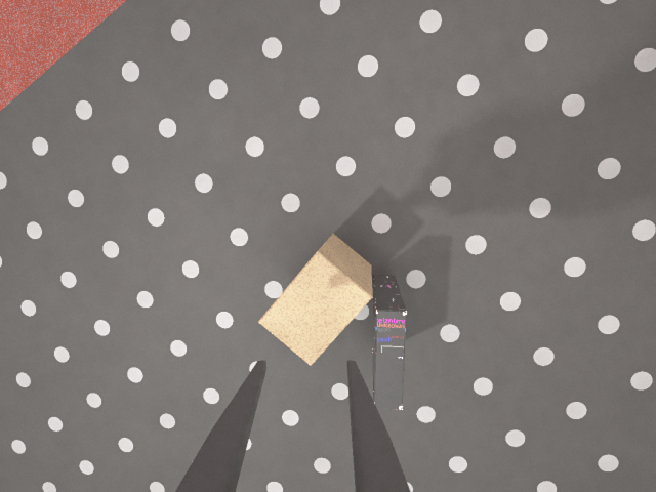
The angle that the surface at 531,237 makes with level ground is 0 deg.
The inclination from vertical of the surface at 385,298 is 0 deg.
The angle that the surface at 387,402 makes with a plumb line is 89 deg.
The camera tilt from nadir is 11 deg.
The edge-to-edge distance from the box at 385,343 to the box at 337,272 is 0.7 centimeters.
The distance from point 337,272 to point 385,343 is 5.0 centimeters.
